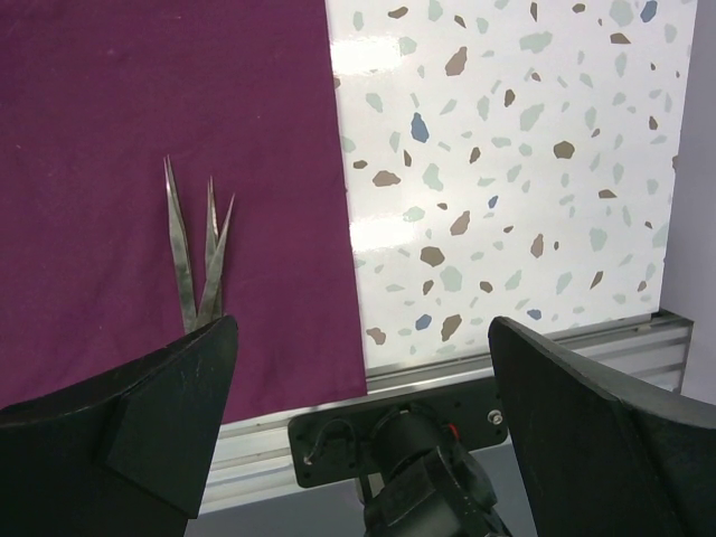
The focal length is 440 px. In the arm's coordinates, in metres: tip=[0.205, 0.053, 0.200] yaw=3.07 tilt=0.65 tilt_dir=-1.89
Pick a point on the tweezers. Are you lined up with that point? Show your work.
Tweezers: at (217, 239)
Going straight down, the gripper lands at: (318, 237)
Offset right in the image ≈ -0.072 m
Offset up in the image ≈ 0.001 m
Image right, in the arm's axes = (cos(yaw), sin(yaw)) = (cos(3.07), sin(3.07)) = (-0.997, 0.072)
Image up, in the arm's axes = (-sin(yaw), cos(yaw)) = (-0.072, -0.997)
Move = offset right × image right + offset up × image up = -0.072 × (-0.997, 0.072) + 0.001 × (-0.072, -0.997) = (0.072, -0.006) m
Target = tip + move = (0.205, 0.053) + (0.072, -0.006) = (0.277, 0.047) m
Length of the move = √(0.072² + (-0.006)²) = 0.072 m
Lined up (within 0.02 m)? 0.072 ≥ 0.02, so no
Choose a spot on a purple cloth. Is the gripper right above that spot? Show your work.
Purple cloth: at (115, 84)
Going straight down, the gripper lands at: (318, 237)
Offset right in the image ≈ -0.127 m
Offset up in the image ≈ 0.102 m
Image right, in the arm's axes = (cos(yaw), sin(yaw)) = (cos(3.07), sin(3.07)) = (-0.997, 0.072)
Image up, in the arm's axes = (-sin(yaw), cos(yaw)) = (-0.072, -0.997)
Move = offset right × image right + offset up × image up = -0.127 × (-0.997, 0.072) + 0.102 × (-0.072, -0.997) = (0.119, -0.111) m
Target = tip + move = (0.205, 0.053) + (0.119, -0.111) = (0.324, -0.058) m
Length of the move = √(0.119² + (-0.111)²) = 0.163 m
Lined up (within 0.02 m)? 0.163 ≥ 0.02, so no
